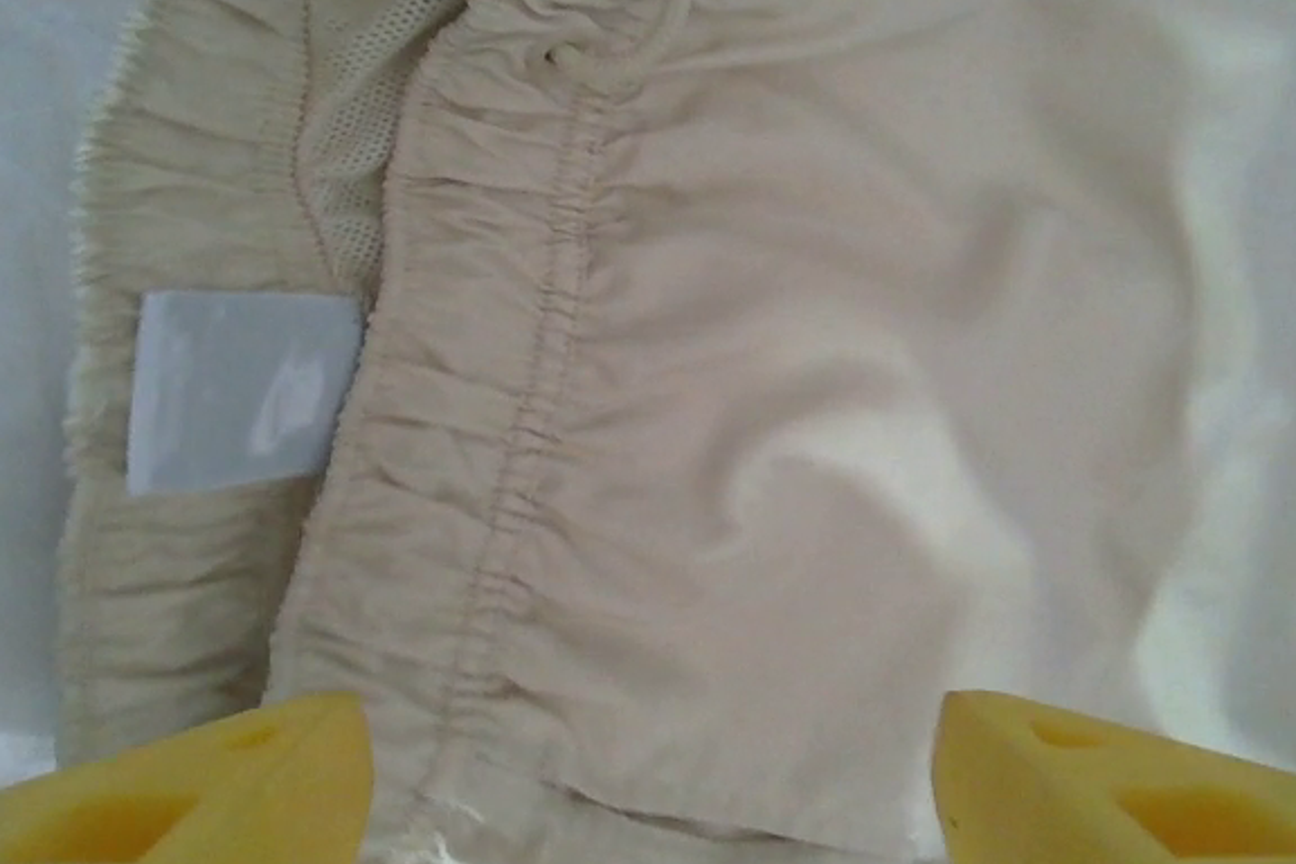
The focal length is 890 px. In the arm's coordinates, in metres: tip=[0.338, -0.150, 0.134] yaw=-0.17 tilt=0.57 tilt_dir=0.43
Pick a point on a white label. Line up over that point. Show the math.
White label: at (241, 388)
Going straight down, the gripper lands at: (403, 503)
Error right in the picture: about -0.031 m
Error up in the picture: about 0.027 m
Picture right, in the arm's axes = (cos(yaw), sin(yaw)) = (cos(-0.17), sin(-0.17)) = (0.986, -0.169)
Picture up, in the arm's axes = (-sin(yaw), cos(yaw)) = (0.169, 0.986)
Move = error right * picture right + error up * picture up = -0.031 * (0.986, -0.169) + 0.027 * (0.169, 0.986) = (-0.026, 0.032) m
New position = tip + move = (0.338, -0.150) + (-0.026, 0.032) = (0.312, -0.118) m
Length of the move = sqrt((-0.026)^2 + 0.032^2) = 0.041 m
Lined up before the move (within 0.02 m)? 0.041 >= 0.02, so no
